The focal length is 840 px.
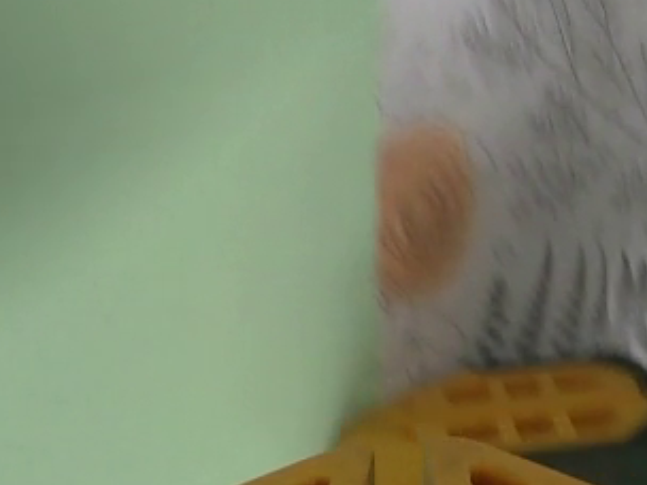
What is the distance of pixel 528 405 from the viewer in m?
0.174

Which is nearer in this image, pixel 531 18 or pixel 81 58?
pixel 81 58

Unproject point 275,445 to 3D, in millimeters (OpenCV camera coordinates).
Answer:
(-9, 39, 168)

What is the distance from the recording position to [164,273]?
0.465ft

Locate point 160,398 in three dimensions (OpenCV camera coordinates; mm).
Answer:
(-27, 26, 146)

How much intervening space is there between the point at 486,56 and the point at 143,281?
3.76 inches

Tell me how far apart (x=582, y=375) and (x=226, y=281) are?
0.085 m

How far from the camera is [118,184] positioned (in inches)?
5.21

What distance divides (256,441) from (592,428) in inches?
2.54

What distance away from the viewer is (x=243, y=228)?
15.1cm

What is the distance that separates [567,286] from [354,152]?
9.6 centimetres

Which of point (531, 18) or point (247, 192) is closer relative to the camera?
point (247, 192)

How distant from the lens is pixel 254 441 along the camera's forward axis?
16.3cm

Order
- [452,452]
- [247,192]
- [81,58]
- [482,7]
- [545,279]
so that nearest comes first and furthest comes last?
1. [452,452]
2. [81,58]
3. [247,192]
4. [482,7]
5. [545,279]

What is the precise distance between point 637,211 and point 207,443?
159 mm

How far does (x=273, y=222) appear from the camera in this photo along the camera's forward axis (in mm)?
155

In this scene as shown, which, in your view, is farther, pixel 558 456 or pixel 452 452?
pixel 558 456

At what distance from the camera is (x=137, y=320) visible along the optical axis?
5.52 inches

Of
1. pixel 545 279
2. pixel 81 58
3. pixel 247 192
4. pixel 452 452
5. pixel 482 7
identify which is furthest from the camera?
pixel 545 279

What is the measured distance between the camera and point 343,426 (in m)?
0.180

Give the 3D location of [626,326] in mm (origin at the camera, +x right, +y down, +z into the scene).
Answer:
(96, 27, 263)

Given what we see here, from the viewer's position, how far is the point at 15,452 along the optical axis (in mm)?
131

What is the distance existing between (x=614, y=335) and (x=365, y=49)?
0.143 metres
